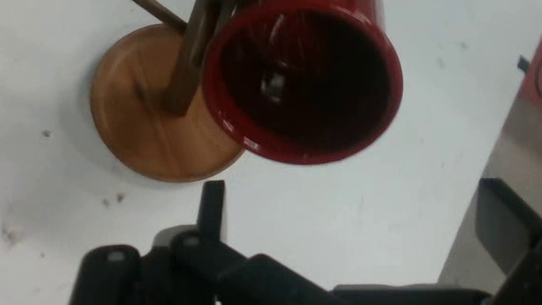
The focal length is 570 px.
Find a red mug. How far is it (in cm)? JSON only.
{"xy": [303, 80], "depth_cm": 37.1}
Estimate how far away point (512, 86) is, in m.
0.631
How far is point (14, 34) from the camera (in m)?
0.503
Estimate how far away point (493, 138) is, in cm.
59.9
